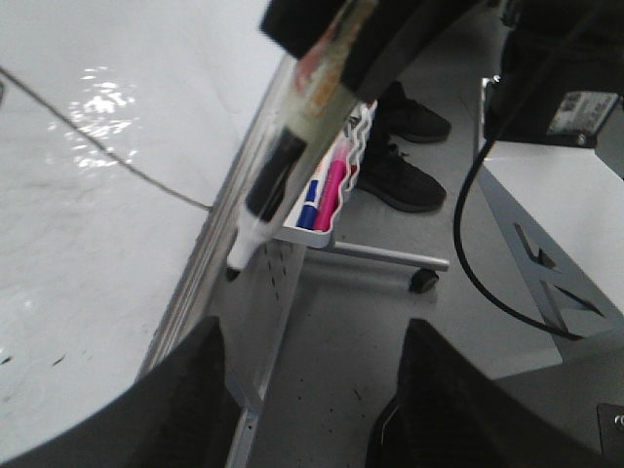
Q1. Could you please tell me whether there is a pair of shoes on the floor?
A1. Yes, there is a pair of dark shoes on the floor.

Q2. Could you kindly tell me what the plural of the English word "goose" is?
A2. The plural of "goose" is "geese".

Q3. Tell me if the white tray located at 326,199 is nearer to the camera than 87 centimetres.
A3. yes

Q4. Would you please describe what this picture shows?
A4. A wrist camera view shows a gripper beside a glossy whiteboard on a wheeled stand, with a tray of pens, dark shoes and a grey floor in the background.

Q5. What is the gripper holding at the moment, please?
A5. A white and black marker.

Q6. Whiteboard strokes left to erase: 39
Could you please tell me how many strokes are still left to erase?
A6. There are 39 strokes left to erase.

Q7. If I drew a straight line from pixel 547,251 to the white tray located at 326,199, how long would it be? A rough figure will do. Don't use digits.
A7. twenty centimetres

